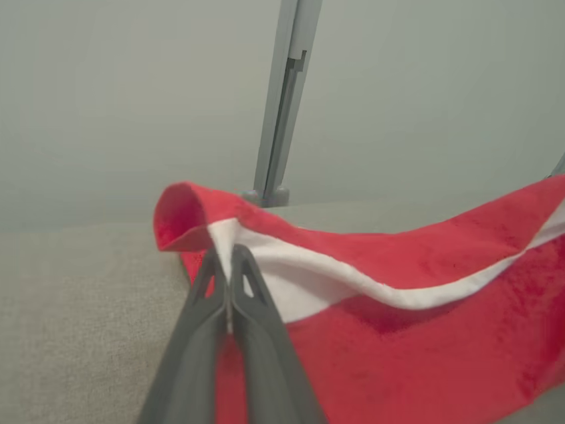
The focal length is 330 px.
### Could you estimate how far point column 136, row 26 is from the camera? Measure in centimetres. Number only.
41.0

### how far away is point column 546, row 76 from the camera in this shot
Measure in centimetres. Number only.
86.7

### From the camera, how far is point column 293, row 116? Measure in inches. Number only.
24.1

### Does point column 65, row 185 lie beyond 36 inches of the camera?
no

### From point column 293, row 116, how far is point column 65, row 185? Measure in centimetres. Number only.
40.7

